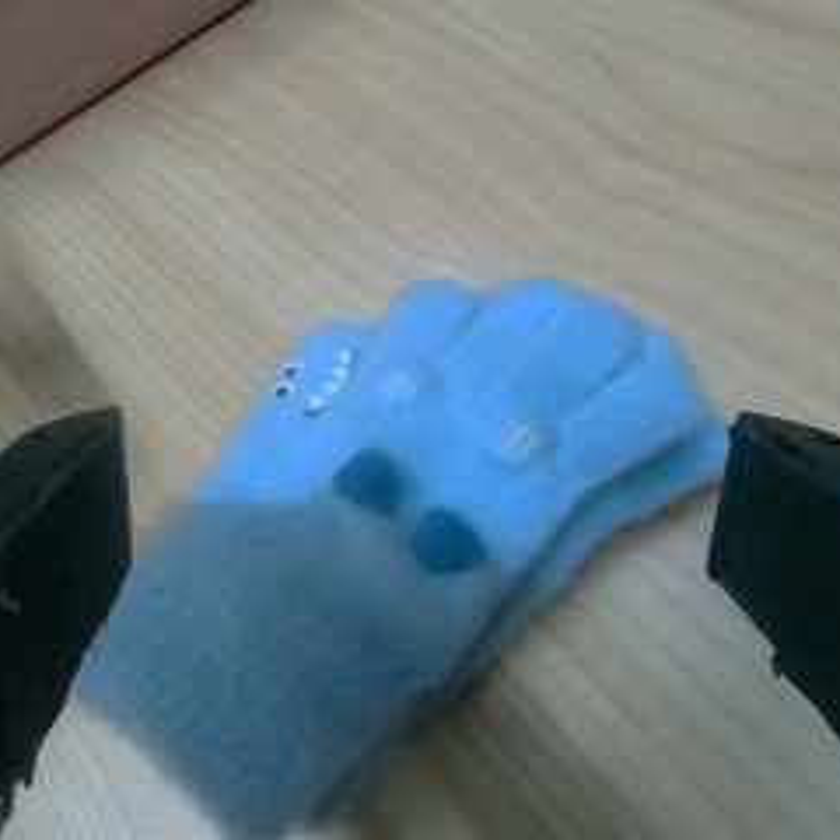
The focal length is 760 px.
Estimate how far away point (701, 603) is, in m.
0.150
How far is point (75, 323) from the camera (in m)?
0.230
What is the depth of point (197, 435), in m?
0.198
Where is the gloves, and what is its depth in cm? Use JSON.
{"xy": [428, 509], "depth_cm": 14.7}
